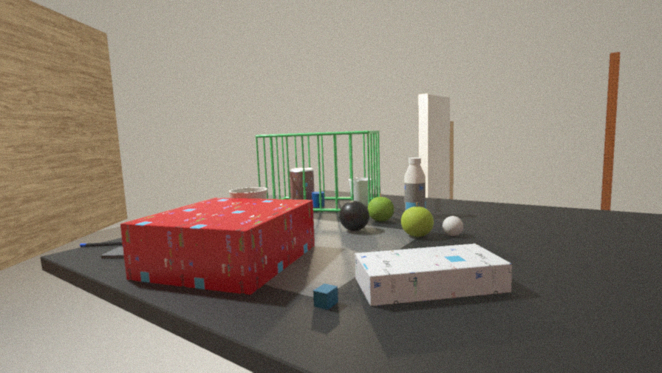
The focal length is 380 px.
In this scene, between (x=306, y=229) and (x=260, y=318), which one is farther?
(x=306, y=229)

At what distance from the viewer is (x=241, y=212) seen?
63.3 centimetres

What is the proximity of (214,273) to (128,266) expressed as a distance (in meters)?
0.158

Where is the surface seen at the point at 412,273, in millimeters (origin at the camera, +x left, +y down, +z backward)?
(-102, 108, -479)

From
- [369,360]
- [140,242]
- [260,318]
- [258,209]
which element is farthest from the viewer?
[258,209]

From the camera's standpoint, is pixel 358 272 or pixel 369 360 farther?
pixel 358 272

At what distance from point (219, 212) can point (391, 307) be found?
334 mm

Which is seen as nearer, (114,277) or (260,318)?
(260,318)

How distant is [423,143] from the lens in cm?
229.0

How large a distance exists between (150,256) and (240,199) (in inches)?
8.95

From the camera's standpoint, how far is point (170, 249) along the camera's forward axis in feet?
1.837

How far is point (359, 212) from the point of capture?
0.811 metres

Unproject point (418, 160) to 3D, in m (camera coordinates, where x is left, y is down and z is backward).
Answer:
(-0.212, -0.063, -0.928)

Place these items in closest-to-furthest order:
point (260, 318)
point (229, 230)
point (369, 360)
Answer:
point (369, 360)
point (260, 318)
point (229, 230)

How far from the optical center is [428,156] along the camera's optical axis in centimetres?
229.1

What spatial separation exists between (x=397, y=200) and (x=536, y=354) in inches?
32.74

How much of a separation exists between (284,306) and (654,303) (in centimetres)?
44.4

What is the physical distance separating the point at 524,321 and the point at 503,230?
408mm

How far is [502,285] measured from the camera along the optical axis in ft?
1.635

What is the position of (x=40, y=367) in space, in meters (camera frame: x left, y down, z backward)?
(1.430, 0.888, -1.888)

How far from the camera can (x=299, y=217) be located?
0.673 meters

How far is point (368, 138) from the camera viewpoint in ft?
3.267

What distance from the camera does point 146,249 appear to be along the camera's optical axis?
1.888 ft
